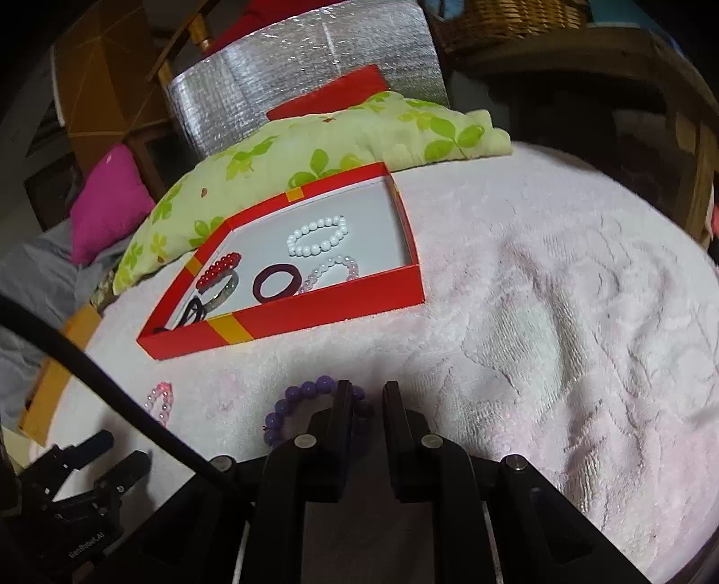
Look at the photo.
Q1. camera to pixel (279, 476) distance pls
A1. 6.2 centimeters or so.

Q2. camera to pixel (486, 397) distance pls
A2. 11.4 centimeters or so.

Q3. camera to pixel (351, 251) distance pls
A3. 23.5 centimeters or so.

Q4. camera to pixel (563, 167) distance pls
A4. 29.8 centimeters or so.

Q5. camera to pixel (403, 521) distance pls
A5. 8.8 centimeters or so.

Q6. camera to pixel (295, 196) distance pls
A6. 37.3 centimeters or so.

